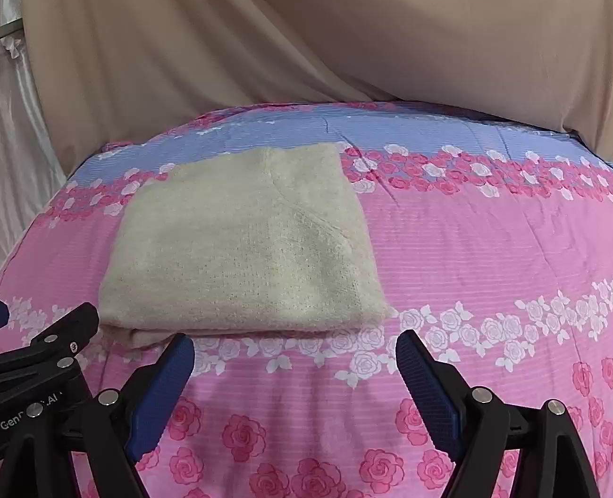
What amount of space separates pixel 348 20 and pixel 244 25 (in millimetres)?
200

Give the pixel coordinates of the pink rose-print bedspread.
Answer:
(507, 244)

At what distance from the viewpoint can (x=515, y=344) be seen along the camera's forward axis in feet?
0.673

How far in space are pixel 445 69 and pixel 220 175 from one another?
0.461 meters

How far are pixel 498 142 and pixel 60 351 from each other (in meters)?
0.646

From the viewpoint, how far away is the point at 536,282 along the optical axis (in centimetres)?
24.5

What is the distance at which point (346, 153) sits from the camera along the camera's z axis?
0.434 meters

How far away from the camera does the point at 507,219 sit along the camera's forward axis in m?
0.315

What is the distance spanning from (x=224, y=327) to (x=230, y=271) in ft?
0.143

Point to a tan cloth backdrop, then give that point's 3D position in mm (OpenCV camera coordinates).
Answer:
[342,37], at (70, -397, 434)

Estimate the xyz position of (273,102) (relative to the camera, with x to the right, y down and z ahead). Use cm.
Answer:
(-7.5, -34.7, 61.9)

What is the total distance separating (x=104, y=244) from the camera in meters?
0.347

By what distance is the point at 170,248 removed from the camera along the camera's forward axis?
0.237 m

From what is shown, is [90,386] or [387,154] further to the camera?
[387,154]

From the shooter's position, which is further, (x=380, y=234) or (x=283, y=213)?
(x=380, y=234)

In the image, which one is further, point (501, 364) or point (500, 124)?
point (500, 124)

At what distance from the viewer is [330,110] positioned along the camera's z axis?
56.9cm

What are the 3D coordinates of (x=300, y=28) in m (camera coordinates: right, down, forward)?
(-0.007, -0.424, 0.438)

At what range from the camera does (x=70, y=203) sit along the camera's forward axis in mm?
446
